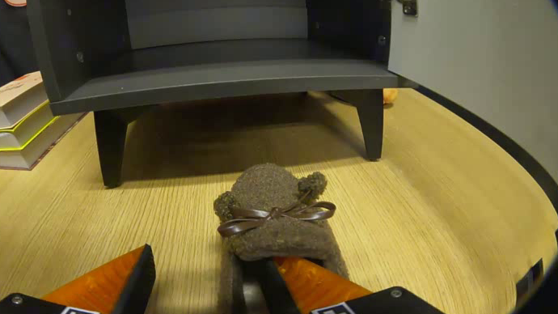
lens-to-shoe cabinet @ (228, 79) distance: 203 mm
point (138, 60) depth: 284 mm
point (387, 79) range from camera: 237 mm
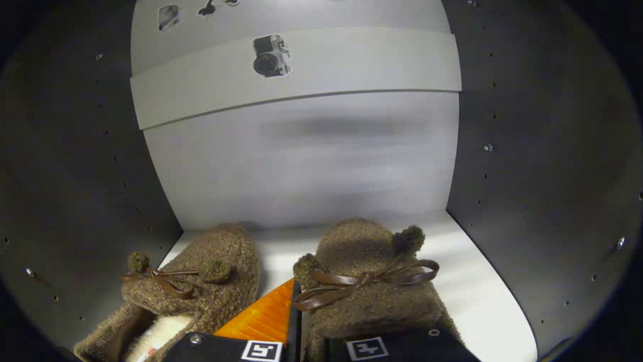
lens-to-point (301, 168) distance: 225 mm
point (152, 214) depth: 208 mm
the pale back wall @ (308, 161) range from camera: 221 mm
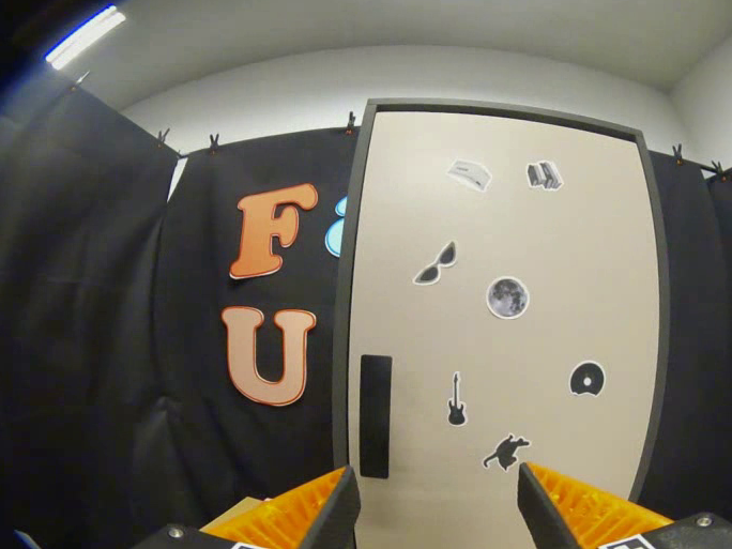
lens-to-black vertical handle @ (376, 415) distance: 324 mm
the shoe cabinet @ (504, 247) depth: 340 mm
point (488, 184) range from camera: 359 mm
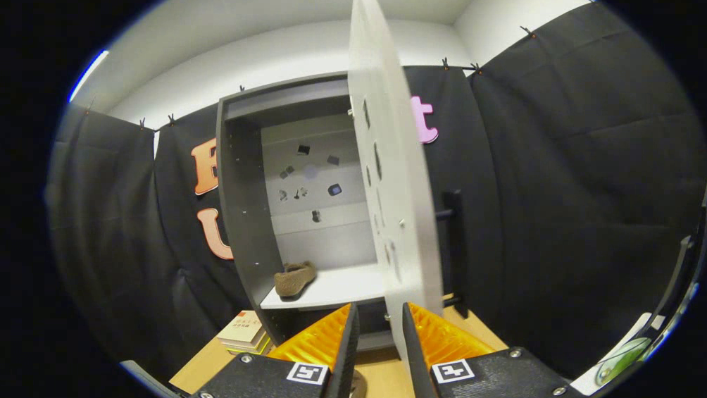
lens-to-shoe cabinet @ (241, 214) distance: 564 mm
point (460, 105) depth: 1045 mm
point (457, 124) range from camera: 1046 mm
